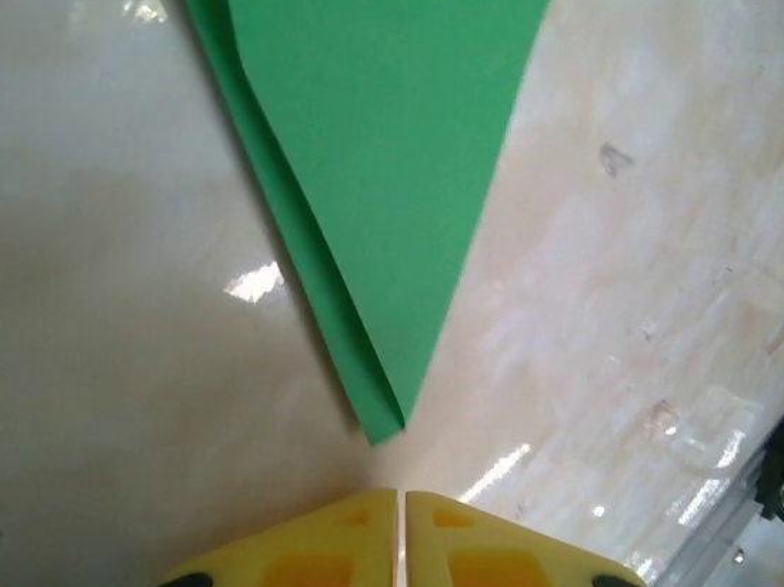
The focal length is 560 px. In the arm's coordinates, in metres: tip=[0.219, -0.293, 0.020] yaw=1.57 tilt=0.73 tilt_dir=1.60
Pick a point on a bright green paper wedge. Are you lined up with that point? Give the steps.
Bright green paper wedge: at (380, 150)
Where the gripper would land if it went straight down: (377, 494)
Gap right in the picture ≈ 0.000 m
Gap up in the picture ≈ 0.058 m
Picture right, in the arm's axes = (cos(yaw), sin(yaw)) = (cos(1.57), sin(1.57)) = (0.001, 1.000)
Picture up, in the arm's axes = (-sin(yaw), cos(yaw)) = (-1.000, 0.001)
Move = gap right × picture right + gap up × picture up = 0.000 × (0.001, 1.000) + 0.058 × (-1.000, 0.001) = (-0.058, 0.000) m
New position = tip + move = (0.219, -0.293) + (-0.058, 0.000) = (0.161, -0.293) m
Distance to move = √((-0.058)² + 0.000²) = 0.058 m
Lined up (within 0.02 m)? 0.058 ≥ 0.02, so no
